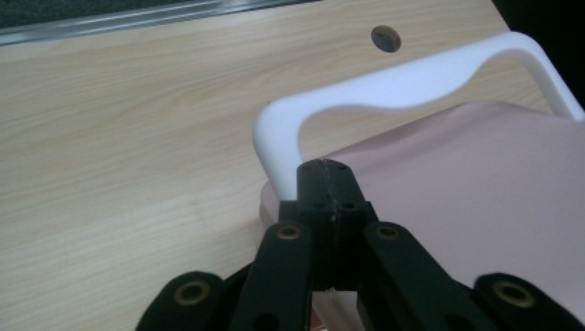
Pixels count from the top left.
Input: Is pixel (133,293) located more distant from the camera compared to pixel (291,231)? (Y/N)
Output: Y.
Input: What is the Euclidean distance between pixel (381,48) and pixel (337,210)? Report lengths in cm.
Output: Approximately 43.2 centimeters.
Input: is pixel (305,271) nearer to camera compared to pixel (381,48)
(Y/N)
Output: Y.
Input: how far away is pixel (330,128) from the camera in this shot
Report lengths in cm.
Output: Approximately 38.5 centimeters.
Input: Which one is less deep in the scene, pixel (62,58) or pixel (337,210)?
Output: Pixel (337,210).
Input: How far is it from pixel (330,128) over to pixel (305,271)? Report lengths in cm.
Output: Approximately 33.5 centimeters.
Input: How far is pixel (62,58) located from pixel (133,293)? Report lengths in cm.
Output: Approximately 27.3 centimeters.
